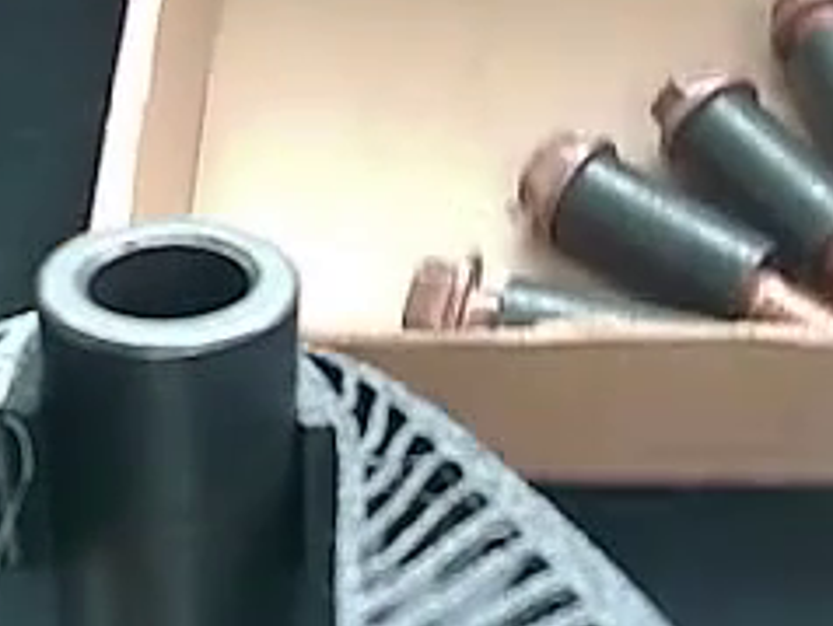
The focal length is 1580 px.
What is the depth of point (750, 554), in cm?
25.5
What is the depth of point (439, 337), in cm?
25.1
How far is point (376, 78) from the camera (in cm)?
33.5
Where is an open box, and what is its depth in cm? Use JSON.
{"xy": [645, 403], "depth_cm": 24.8}
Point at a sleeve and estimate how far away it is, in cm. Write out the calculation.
Position in the image: (162, 515)
Opposite edges: (40, 485), (302, 480)
Apparent span = √((302 − 40)² + (485 − 480)²) = 262 px
Physical span ≈ 2.0 cm
Distance from the camera = focal length × physical span / apparent span = 1580 × 2.0 / 262 = 12.1 cm
